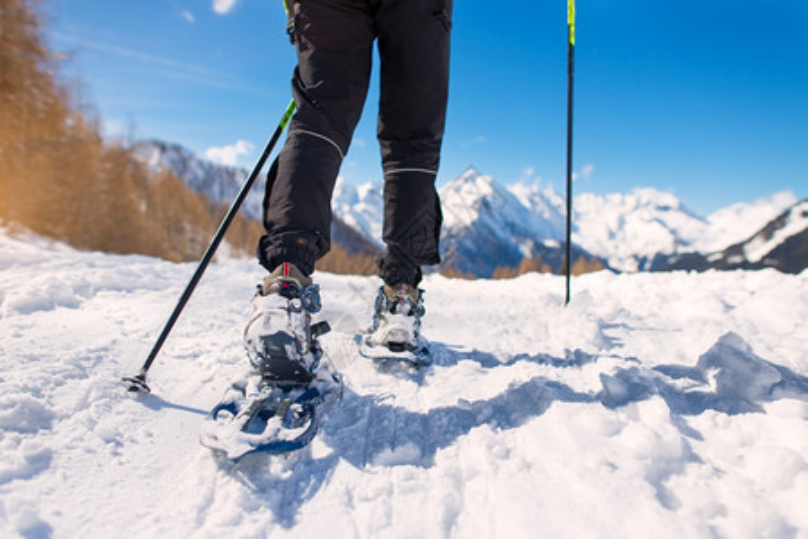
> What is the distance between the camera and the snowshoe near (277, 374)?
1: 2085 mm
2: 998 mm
2: 998 mm
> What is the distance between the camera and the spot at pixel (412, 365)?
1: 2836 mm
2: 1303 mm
2: 1303 mm
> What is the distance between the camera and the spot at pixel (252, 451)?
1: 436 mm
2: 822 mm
2: 822 mm
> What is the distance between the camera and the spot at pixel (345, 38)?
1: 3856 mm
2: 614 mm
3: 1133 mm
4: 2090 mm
3: 1133 mm
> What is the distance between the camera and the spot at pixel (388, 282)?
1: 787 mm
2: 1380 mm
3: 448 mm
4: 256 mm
2: 1380 mm
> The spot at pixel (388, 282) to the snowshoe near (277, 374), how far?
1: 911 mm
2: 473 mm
2: 473 mm
